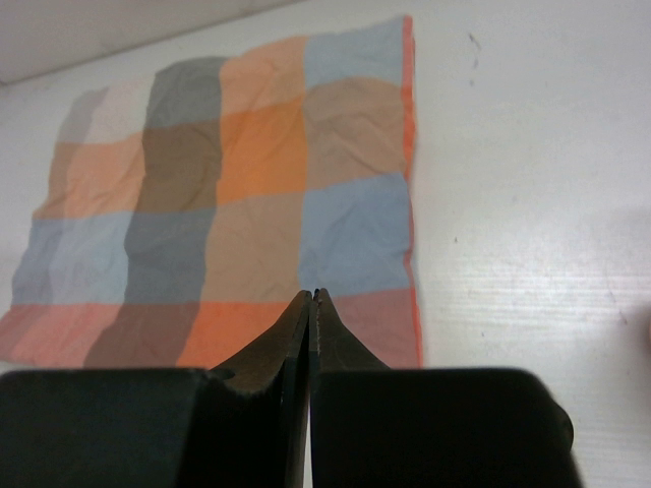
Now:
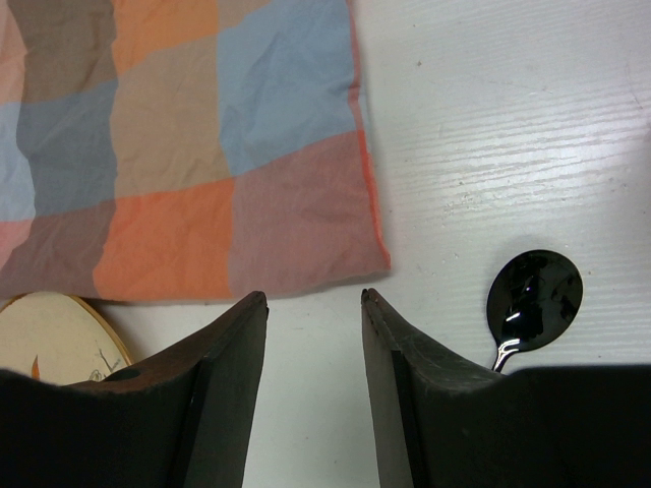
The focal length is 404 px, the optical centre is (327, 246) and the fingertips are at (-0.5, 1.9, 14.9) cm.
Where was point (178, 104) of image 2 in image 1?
[266, 238]
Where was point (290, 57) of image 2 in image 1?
[362, 223]
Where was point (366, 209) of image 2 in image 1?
[413, 349]
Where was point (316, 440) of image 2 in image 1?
out of view
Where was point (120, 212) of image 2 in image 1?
[203, 314]
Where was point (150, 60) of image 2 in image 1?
[247, 200]
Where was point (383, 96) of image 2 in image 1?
[428, 259]
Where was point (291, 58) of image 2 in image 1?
[363, 224]
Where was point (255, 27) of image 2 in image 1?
[337, 196]
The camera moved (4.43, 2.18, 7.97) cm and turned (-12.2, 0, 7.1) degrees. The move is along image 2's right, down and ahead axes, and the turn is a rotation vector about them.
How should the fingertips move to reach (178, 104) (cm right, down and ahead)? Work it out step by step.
In image 1: (266, 238)
Lens distortion: small
Without the rotation = (266, 238) rotated by (12.2, 0, -7.1) degrees = (258, 158)
Disparity in x = 258 - 178 = 80 px
Pixels from centre = 258 - 327 = -69 px
Depth = (focal length · move right - pixels from centre · move ahead) / disparity = (404 · 4.43 - (-69) · 7.97) / 80 = (1789.72 - (-549.93)) / 80 = 2339.65 / 80 = 29.2 cm
Right of the camera ≈ -10.9 cm
Down from the camera ≈ -10.4 cm
Offset = (right, down, depth) - fingertips = (-10.9, -10.4, 29.2) - (-0.5, 1.9, 14.9) = (-10.4, -12.3, 14.3) cm
Would closing now pinch that exact spot? no
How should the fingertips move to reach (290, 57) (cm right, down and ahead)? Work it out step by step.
In image 1: (362, 223)
Lens distortion: small
Without the rotation = (362, 223) rotated by (12.2, 0, -7.1) degrees = (355, 130)
Disparity in y = 130 - 57 = 73 px
Pixels from centre = 130 - 246 = -116 px
Depth = (focal length · move down - pixels from centre · move ahead) / disparity = (404 · 2.18 - (-116) · 7.97) / 73 = (880.72 - (-924.52)) / 73 = 1805.24 / 73 = 24.7 cm
Right of the camera = (x - centre x) · depth / focal length = (290 - 327) · 24.7 / 404 = -2.3 cm
Down from the camera = (y - centre y) · depth / focal length = (57 - 246) · 24.7 / 404 = -11.6 cm
Offset = (right, down, depth) - fingertips = (-2.3, -11.6, 24.7) - (-0.5, 1.9, 14.9) = (-1.8, -13.5, 9.8) cm
Would closing now pinch that exact spot? no
